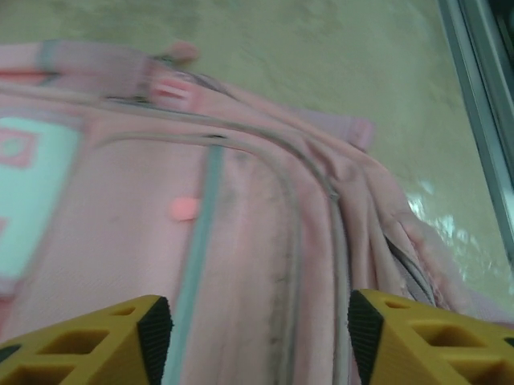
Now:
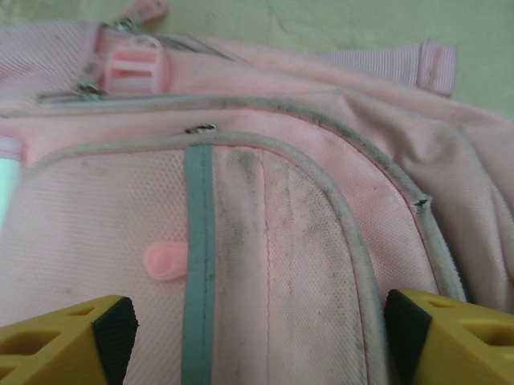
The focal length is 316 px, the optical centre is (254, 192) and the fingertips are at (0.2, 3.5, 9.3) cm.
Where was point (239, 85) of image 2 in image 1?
[241, 117]
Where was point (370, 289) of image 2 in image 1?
[296, 229]
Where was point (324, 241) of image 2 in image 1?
[277, 205]
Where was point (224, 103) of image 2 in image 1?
[231, 125]
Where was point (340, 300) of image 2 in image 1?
[281, 233]
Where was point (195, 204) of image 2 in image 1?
[207, 178]
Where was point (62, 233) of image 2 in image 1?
[115, 183]
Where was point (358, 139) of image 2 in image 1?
[305, 161]
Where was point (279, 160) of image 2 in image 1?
[261, 162]
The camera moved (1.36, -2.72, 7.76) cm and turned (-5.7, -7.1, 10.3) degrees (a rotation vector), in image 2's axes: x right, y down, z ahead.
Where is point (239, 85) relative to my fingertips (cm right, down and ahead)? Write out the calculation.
In image 1: (241, 117)
Lens distortion: small
With the camera's turn undone = (241, 117) rotated by (5.7, 7.1, -10.3) degrees = (264, 83)
Disparity in x = 264 - 239 = 25 px
Pixels from centre = 264 - 254 = 10 px
Depth = (focal length * move right - pixels from centre * move ahead) / disparity = (316 * 1.36 - 10 * 7.76) / 25 = (429.76 - 77.6) / 25 = 352.16 / 25 = 14.1 cm
Right of the camera = (x - centre x) * depth / focal length = (239 - 254) * 14.1 / 316 = -0.7 cm
Down from the camera = (y - centre y) * depth / focal length = (85 - 192) * 14.1 / 316 = -4.8 cm
Offset = (right, down, depth) - fingertips = (-0.7, -4.8, 14.1) - (0.2, 3.5, 9.3) = (-0.9, -8.3, 4.8) cm
Would the fingertips close on that exact spot? no
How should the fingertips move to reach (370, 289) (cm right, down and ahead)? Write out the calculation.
In image 1: (296, 229)
Lens distortion: small
With the camera's turn undone = (296, 229) rotated by (5.7, 7.1, -10.3) degrees = (339, 186)
Disparity in y = 186 - 289 = -103 px
Pixels from centre = 186 - 192 = -6 px
Depth = (focal length * move down - pixels from centre * move ahead) / disparity = (316 * (-2.72) - (-6) * 7.76) / (-103) = (-859.52 - (-46.56)) / (-103) = -812.96 / (-103) = 7.9 cm
Right of the camera = (x - centre x) * depth / focal length = (370 - 254) * 7.9 / 316 = 2.9 cm
Down from the camera = (y - centre y) * depth / focal length = (289 - 192) * 7.9 / 316 = 2.4 cm
Offset = (right, down, depth) - fingertips = (2.9, 2.4, 7.9) - (0.2, 3.5, 9.3) = (2.7, -1.1, -1.4) cm
Would the fingertips close on that exact spot? maybe
